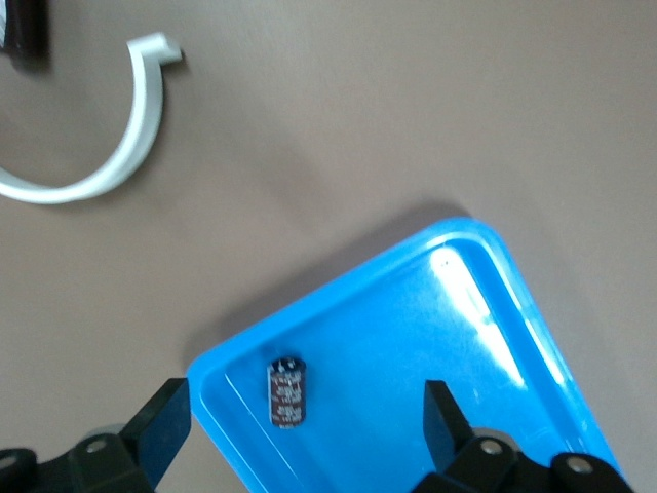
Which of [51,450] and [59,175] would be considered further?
[51,450]

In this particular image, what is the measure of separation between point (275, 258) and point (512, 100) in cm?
20.8

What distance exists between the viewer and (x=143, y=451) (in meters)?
0.115

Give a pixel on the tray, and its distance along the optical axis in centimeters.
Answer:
[494, 338], 31.6 centimeters

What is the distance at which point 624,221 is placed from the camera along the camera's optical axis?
0.297m

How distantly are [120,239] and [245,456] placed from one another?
19.8 cm

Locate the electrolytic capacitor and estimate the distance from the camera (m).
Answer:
(291,390), 0.298 m

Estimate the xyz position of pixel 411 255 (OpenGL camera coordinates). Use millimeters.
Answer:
(54, -3, -273)

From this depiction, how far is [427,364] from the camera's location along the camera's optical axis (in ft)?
1.055

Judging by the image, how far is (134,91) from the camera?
0.264 meters

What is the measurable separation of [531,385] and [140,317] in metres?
0.323

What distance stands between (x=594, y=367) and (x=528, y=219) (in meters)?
0.138

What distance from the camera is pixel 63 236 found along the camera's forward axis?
0.309 m

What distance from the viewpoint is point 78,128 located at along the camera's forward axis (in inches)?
11.51

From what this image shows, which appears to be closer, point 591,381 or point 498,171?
point 498,171

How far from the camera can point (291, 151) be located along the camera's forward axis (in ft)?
0.960

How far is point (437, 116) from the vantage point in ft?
0.935

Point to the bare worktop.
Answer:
(412, 124)

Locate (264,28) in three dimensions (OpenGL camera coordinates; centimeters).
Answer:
(-4.7, 15.5, -27.6)

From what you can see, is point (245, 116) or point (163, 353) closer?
point (245, 116)
